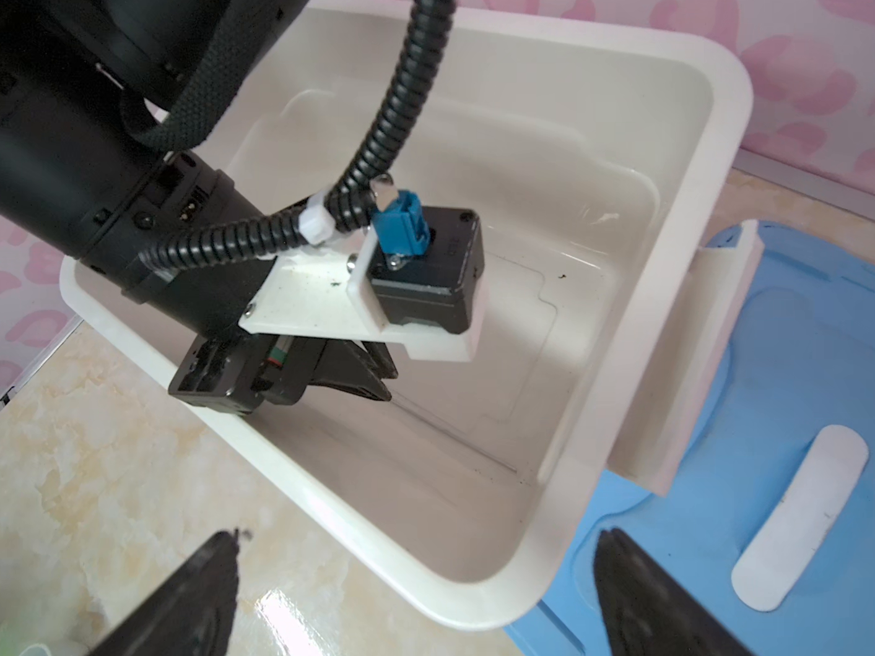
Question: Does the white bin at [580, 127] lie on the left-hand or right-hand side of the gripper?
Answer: Right, judging by the image.

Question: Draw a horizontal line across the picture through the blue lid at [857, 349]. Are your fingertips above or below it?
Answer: In the picture, the fingertips are below the blue lid at [857, 349].

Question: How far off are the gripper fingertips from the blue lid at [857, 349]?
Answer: approx 13.0 in

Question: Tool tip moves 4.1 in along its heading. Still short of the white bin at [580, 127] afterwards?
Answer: yep

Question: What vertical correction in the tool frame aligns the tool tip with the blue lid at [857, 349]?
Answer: The up/down move of the end effector in its own frame that lines it up with the blue lid at [857, 349] is 1.9 in down.

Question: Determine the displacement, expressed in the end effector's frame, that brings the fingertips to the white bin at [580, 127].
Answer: Move the gripper 3.9 in right, 2.8 in up and 7.9 in forward.

